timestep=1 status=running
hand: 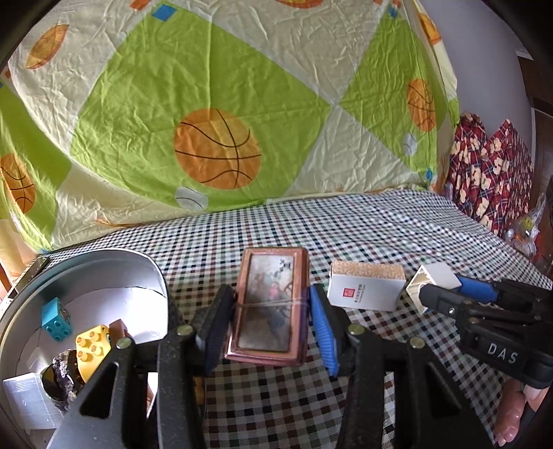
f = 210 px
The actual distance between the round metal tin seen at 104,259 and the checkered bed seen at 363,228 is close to 39.4 centimetres.
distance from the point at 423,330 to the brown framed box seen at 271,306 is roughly 17.0 centimetres
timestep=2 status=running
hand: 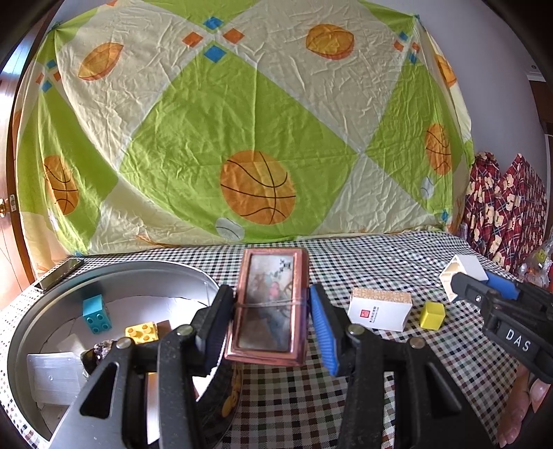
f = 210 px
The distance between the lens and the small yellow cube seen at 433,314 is 19.0 centimetres.
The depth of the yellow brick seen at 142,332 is 16.0 centimetres.
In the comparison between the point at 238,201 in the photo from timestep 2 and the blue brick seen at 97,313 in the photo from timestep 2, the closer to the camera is the blue brick seen at 97,313 in the photo from timestep 2.
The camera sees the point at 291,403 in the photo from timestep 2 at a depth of 13.9 centimetres.
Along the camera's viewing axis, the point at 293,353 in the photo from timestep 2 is 9.6 centimetres out.
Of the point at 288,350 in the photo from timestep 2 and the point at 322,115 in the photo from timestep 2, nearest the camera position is the point at 288,350 in the photo from timestep 2.
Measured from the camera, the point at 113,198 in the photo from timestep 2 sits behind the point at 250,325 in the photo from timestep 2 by 28.0 centimetres.
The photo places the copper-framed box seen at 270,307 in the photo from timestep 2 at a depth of 11.1 centimetres.
